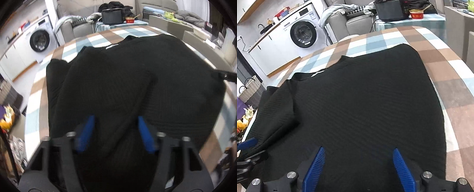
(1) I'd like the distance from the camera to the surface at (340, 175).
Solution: 14.2 cm.
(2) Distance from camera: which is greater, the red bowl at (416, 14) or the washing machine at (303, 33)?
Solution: The washing machine.
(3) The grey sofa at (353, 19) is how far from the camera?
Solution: 161.9 cm.
